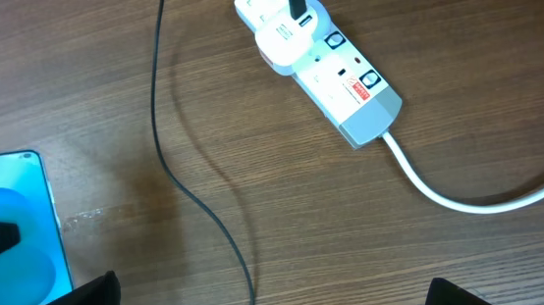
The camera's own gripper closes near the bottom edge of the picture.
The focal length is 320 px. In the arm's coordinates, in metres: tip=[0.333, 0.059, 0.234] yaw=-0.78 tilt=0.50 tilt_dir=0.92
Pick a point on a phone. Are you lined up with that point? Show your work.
Phone: at (15, 283)
Where the gripper would land: (290, 224)
Error right in the image: about -0.203 m
Error up in the image: about -0.038 m
Image right, in the arm's axes = (cos(yaw), sin(yaw)) = (cos(-0.78), sin(-0.78)) = (0.711, -0.703)
Image up, in the arm's axes = (-sin(yaw), cos(yaw)) = (0.703, 0.711)
Move = error right * image right + error up * image up = -0.203 * (0.711, -0.703) + (-0.038) * (0.703, 0.711) = (-0.171, 0.116) m
Goal = tip + move = (0.333, 0.059) + (-0.171, 0.116) = (0.162, 0.175) m
Distance to move = sqrt((-0.171)^2 + 0.116^2) = 0.207 m
Lined up (within 0.02 m)? 0.207 >= 0.02, so no
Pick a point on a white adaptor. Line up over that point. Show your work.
White adaptor: at (307, 49)
Where the gripper would land: (290, 224)
Error right in the image: about 0.018 m
Error up in the image: about 0.167 m
Image right, in the arm's axes = (cos(yaw), sin(yaw)) = (cos(-0.78), sin(-0.78)) = (0.711, -0.703)
Image up, in the arm's axes = (-sin(yaw), cos(yaw)) = (0.703, 0.711)
Move = error right * image right + error up * image up = 0.018 * (0.711, -0.703) + 0.167 * (0.703, 0.711) = (0.130, 0.106) m
Goal = tip + move = (0.333, 0.059) + (0.130, 0.106) = (0.463, 0.165) m
Distance to move = sqrt(0.130^2 + 0.106^2) = 0.168 m
Lined up before moving (within 0.02 m)? 0.168 >= 0.02, so no
